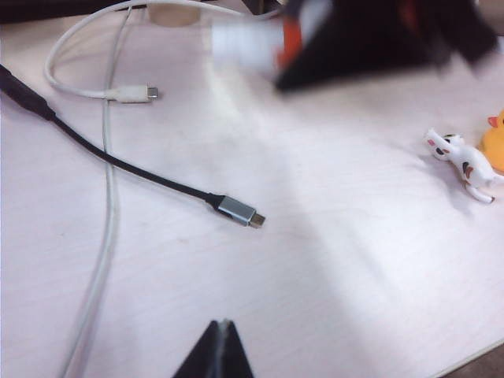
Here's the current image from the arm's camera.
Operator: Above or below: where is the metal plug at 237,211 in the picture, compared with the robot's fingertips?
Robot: In the picture, the metal plug at 237,211 is above the robot's fingertips.
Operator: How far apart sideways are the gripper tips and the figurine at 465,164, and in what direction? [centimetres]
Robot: It's 13.9 cm right.
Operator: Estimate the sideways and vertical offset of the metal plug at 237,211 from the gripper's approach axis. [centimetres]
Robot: It's 0.4 cm left and 3.1 cm down in the gripper's frame.
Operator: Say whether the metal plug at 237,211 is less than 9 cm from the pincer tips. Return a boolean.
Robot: False
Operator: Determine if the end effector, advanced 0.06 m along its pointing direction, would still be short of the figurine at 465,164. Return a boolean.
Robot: True
